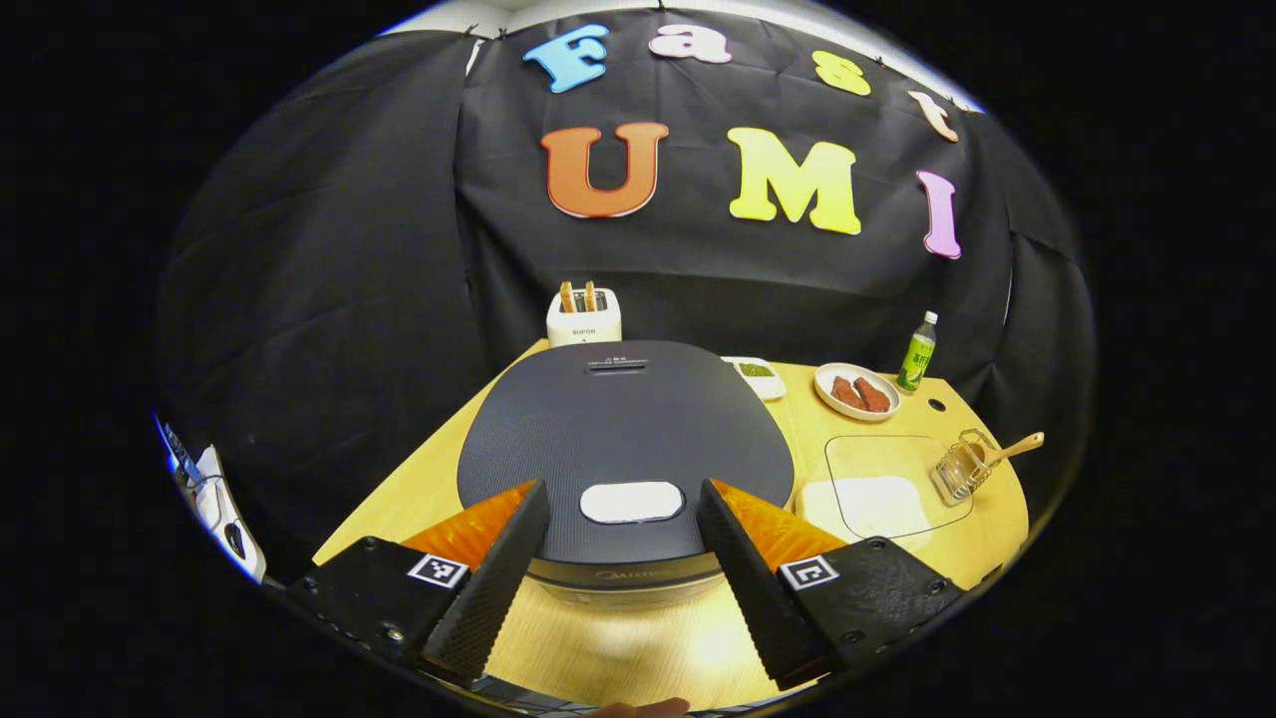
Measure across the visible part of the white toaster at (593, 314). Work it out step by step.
Physical size ≈ 12.0 cm
Edge pixels: (546, 319), (620, 312)
Size in the image = √((620 − 546)² + (319 − 312)²) = 74 px
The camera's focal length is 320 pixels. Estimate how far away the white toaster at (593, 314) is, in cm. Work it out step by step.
Depth = focal length × physical size ÷ size in the image = 320 × 12.0 ÷ 74 = 51.9 cm
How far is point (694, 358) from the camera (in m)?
0.259
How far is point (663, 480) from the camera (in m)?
0.147
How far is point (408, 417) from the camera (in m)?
0.690
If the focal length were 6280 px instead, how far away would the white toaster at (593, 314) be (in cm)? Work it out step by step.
Depth = focal length × physical size ÷ size in the image = 6280 × 12.0 ÷ 74 = 1018.4 cm
